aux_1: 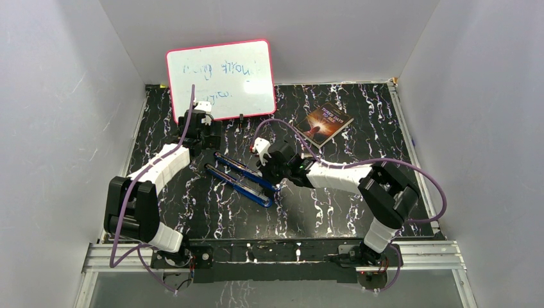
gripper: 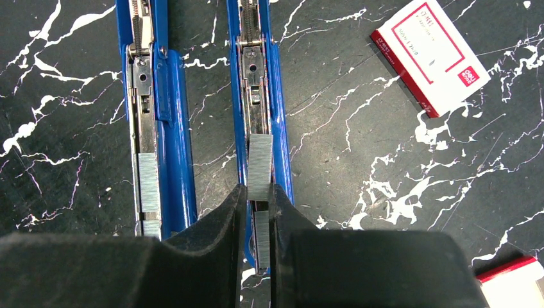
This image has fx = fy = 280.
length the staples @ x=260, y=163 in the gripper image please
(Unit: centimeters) 3.6 centimetres
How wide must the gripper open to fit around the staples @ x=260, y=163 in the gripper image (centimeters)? 1.3 centimetres
